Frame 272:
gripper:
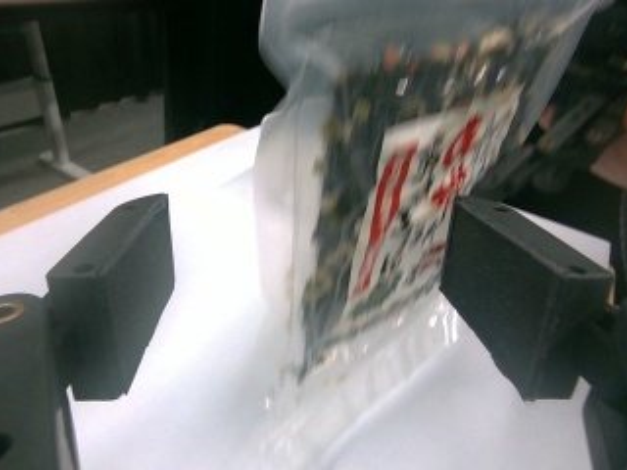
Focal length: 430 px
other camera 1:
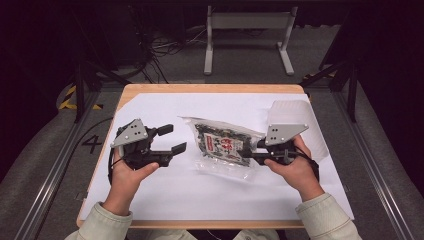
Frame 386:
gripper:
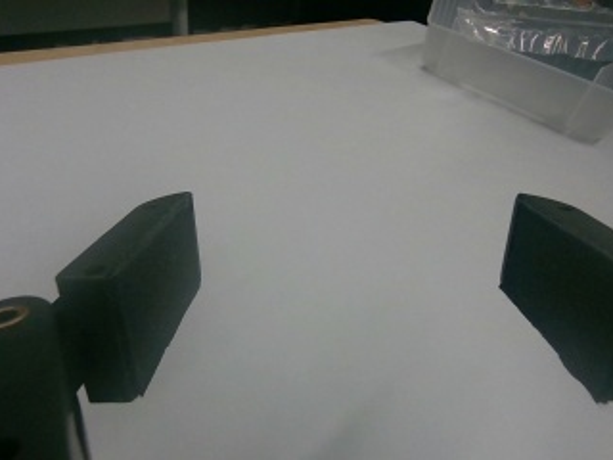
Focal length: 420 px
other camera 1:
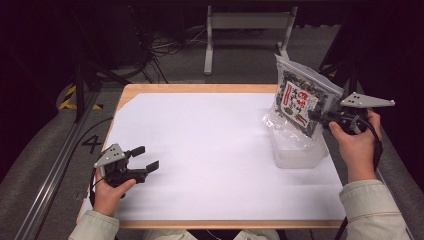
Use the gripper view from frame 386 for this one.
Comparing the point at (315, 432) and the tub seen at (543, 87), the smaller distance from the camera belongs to the point at (315, 432).
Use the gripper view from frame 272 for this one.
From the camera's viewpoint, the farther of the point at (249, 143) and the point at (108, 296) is the point at (249, 143).
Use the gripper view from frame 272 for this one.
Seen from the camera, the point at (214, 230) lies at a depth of 44 centimetres.
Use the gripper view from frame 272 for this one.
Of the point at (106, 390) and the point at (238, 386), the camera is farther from the point at (238, 386).
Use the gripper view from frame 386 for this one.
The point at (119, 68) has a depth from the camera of 36 centimetres.
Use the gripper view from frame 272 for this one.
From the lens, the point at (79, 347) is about 7 centimetres away.
